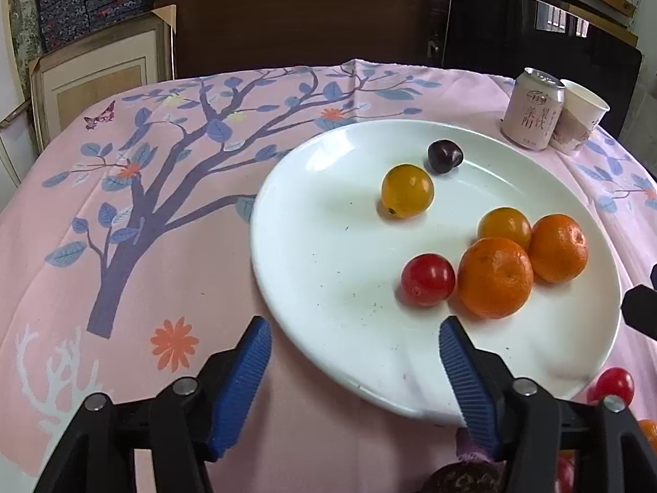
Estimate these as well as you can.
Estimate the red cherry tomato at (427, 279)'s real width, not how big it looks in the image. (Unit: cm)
The real-world width of the red cherry tomato at (427, 279) is close to 3.0 cm.
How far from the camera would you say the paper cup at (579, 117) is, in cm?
The depth of the paper cup at (579, 117) is 30.4 cm.
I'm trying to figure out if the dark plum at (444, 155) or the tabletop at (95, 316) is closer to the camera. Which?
Between the dark plum at (444, 155) and the tabletop at (95, 316), the one more in the foreground is the tabletop.
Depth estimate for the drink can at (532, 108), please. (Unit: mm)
The range from the camera to the drink can at (532, 108) is 309 mm.
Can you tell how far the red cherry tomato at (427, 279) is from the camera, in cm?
From the lens, the red cherry tomato at (427, 279) is about 16.8 cm away.
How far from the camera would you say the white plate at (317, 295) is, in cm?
Seen from the camera, the white plate at (317, 295) lies at a depth of 18.1 cm.
